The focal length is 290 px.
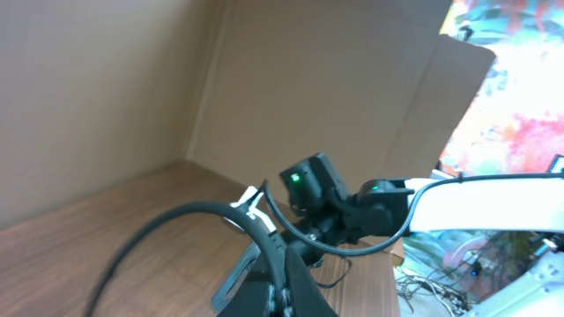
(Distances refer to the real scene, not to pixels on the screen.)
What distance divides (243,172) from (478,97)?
2014mm

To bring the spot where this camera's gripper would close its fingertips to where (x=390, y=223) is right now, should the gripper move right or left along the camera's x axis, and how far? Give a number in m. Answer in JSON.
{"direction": "right", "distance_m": 0.128}

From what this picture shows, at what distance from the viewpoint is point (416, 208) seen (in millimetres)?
332

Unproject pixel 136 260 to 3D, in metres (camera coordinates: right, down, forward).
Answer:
(-0.289, 0.199, 0.559)

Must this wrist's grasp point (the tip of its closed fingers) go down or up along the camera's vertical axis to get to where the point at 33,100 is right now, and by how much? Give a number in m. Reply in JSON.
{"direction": "up", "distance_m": 0.137}

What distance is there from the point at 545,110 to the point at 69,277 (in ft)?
8.931

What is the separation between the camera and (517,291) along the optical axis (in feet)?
1.106

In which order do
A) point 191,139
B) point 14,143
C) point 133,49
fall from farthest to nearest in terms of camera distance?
1. point 191,139
2. point 133,49
3. point 14,143

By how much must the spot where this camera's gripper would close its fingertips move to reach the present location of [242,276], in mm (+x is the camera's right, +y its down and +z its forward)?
(-43, 97, 222)

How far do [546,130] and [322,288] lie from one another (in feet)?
7.473

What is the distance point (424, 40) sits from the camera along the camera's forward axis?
2.511 ft

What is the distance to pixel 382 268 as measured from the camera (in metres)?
0.822

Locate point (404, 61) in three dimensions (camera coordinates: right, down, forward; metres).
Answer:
(0.337, -0.272, 0.788)

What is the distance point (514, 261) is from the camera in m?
2.136

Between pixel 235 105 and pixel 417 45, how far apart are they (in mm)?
571

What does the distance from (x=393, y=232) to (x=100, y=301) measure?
0.466 m

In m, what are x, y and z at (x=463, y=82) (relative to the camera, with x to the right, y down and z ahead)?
(0.484, -0.205, 0.755)

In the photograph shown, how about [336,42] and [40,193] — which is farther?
[336,42]

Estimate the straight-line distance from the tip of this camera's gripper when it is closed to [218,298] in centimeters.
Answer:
24.6

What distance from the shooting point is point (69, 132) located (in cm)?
58.7

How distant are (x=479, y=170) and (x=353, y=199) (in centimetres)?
229.6

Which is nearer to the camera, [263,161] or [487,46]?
[263,161]

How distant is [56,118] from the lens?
552 millimetres

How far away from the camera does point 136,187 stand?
78.6 cm

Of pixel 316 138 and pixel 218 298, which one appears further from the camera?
pixel 316 138

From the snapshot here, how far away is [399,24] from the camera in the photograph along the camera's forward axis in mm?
775

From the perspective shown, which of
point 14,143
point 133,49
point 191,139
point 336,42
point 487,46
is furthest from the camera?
point 487,46
